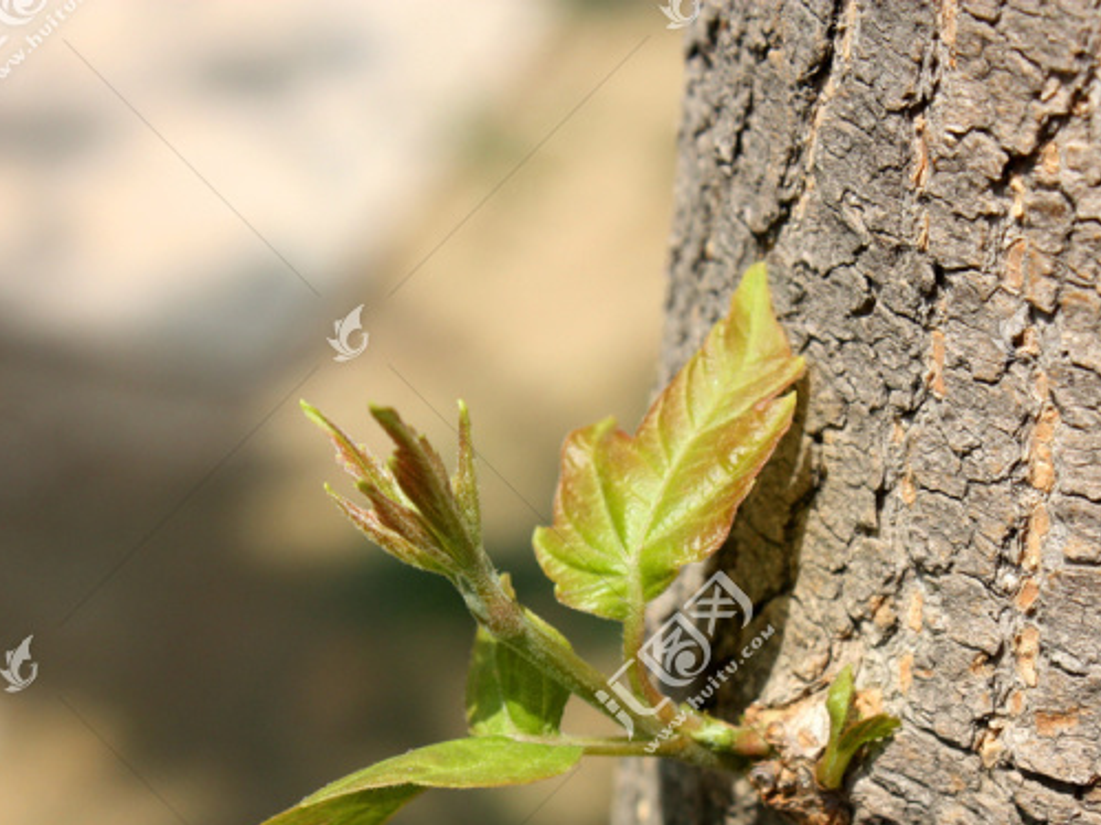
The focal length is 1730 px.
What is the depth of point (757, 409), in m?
0.184
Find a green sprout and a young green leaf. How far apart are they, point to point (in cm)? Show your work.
Green sprout: at (594, 576), depth ≈ 19.2 cm
Young green leaf: at (674, 464), depth ≈ 18.8 cm
Difference in the image plane ≈ 1.5 cm
Depth difference = 19.2 - 18.8 = 0.4 cm
Straight-line distance = √(difference in the image plane² + depth difference²) = √(1.5² + 0.4²) = 1.6 cm
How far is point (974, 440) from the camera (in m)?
0.176
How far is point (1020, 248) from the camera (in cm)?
16.9
